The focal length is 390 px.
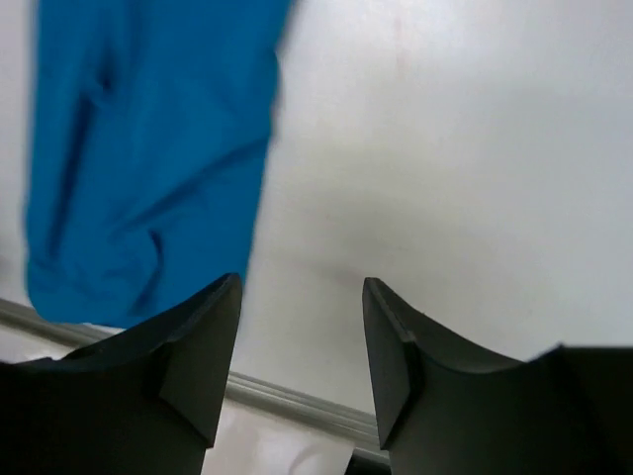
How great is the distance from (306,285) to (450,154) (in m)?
0.143

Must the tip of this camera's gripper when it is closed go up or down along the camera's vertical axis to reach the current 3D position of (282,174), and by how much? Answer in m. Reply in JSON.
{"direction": "up", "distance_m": 0.066}

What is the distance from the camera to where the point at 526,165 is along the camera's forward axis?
9.87 inches

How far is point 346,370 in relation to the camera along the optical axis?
1.070 feet

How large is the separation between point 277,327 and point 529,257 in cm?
19.9

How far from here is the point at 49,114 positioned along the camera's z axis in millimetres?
289

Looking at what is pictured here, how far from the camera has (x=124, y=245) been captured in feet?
1.028

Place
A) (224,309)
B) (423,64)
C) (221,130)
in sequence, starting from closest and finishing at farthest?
(224,309)
(423,64)
(221,130)

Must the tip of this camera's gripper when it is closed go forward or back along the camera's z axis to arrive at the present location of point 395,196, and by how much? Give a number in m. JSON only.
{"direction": "forward", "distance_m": 0.122}

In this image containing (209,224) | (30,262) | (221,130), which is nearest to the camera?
(221,130)

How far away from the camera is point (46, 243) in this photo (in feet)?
1.066

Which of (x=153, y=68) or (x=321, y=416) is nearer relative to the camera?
(x=153, y=68)

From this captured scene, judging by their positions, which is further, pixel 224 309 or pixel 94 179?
pixel 94 179

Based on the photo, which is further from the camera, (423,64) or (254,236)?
(254,236)

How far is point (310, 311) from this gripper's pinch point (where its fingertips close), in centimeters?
16.8

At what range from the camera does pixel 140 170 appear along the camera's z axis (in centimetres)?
29.1

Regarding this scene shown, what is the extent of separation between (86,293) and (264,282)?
16.5 cm

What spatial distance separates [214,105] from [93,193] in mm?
128

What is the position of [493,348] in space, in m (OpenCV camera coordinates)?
(0.136, 0.081, 0.297)

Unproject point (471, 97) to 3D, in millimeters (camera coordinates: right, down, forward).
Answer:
(98, -92, 243)

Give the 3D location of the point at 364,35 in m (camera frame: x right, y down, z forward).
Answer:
(0.030, -0.131, 0.241)

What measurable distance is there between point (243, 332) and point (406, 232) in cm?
16.1

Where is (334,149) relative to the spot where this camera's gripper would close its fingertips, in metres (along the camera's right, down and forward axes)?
(0.019, -0.081, 0.118)

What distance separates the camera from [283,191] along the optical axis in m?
0.283

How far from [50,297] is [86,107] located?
0.579ft

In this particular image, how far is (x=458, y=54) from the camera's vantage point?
0.775 ft

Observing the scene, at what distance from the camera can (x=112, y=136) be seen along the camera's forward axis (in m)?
0.288
